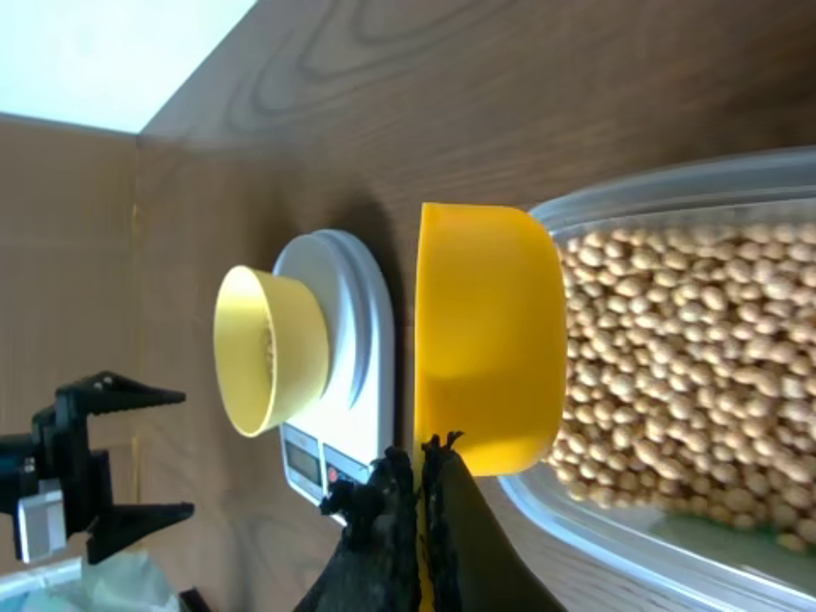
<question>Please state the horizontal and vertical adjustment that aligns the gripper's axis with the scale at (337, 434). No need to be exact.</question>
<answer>left by 50 mm, then down by 185 mm</answer>
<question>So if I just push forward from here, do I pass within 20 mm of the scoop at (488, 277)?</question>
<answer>no</answer>
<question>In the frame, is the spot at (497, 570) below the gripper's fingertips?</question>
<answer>yes</answer>
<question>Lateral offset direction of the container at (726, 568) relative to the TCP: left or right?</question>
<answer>right</answer>
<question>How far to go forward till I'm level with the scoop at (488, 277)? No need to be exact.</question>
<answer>around 36 mm</answer>
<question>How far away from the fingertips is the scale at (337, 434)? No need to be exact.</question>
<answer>around 321 mm</answer>
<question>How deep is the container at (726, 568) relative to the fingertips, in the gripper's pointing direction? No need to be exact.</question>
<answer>around 35 mm</answer>
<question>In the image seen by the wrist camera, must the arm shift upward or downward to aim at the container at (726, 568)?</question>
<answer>down</answer>
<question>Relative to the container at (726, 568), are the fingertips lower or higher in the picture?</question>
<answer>higher</answer>
